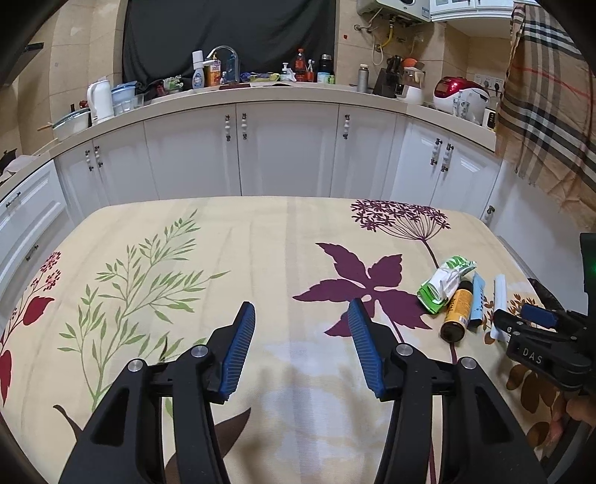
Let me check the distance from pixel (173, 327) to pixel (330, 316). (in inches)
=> 5.3 inches
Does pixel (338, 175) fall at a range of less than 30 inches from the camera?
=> no
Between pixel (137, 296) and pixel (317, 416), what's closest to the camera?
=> pixel (317, 416)
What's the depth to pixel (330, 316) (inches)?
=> 7.2 inches
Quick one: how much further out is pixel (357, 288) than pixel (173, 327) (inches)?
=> 1.8 inches
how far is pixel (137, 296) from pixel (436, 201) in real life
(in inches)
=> 38.7 inches
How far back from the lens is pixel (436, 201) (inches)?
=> 31.7 inches
